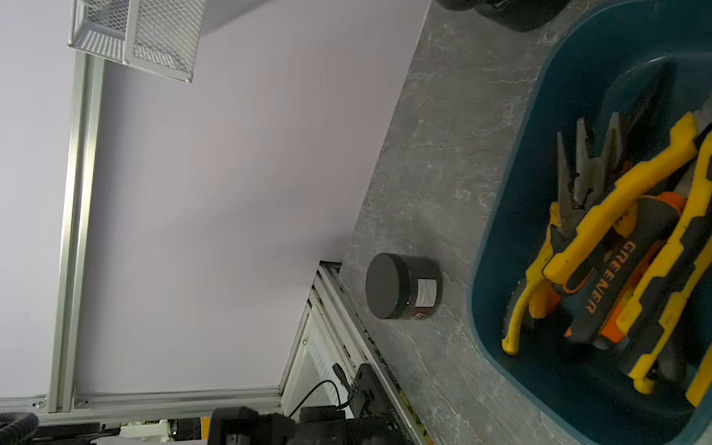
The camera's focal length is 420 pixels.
In camera coordinates, the surface at (233, 402) has a depth of 77.1 centimeters.
From where the picture was taken, the surface at (394, 331) is about 52.5 centimeters away.
The distance between the lens and the small jar @ (405, 286) is 43.9 centimeters.
